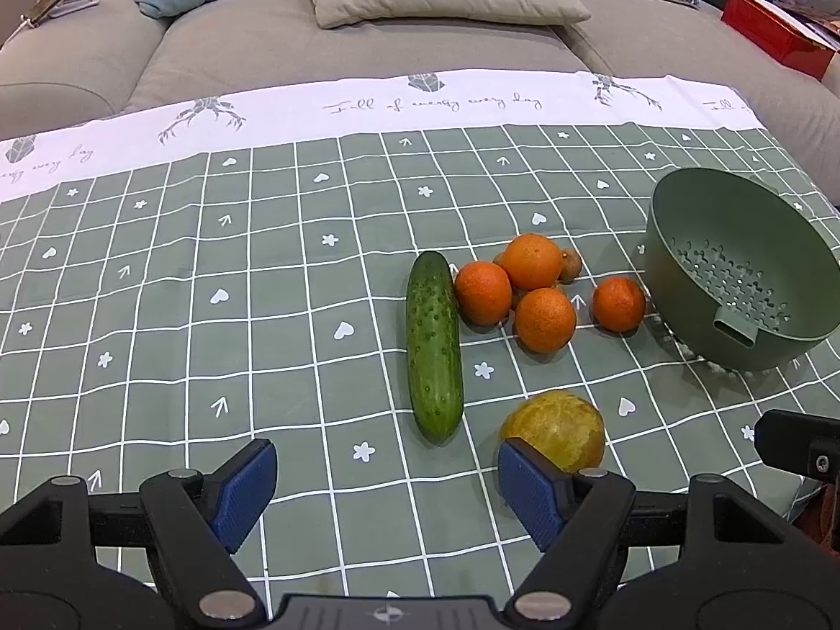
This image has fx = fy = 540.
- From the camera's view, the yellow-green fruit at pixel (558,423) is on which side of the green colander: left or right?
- Left.
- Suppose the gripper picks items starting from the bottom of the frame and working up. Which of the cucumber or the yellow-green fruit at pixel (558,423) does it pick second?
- The cucumber.
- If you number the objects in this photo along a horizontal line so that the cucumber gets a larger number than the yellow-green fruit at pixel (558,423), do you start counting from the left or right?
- Right.
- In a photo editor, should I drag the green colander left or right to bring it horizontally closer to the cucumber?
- Left.
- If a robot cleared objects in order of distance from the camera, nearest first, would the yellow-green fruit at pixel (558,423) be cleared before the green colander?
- Yes.
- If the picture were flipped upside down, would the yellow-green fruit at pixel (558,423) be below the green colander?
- No.
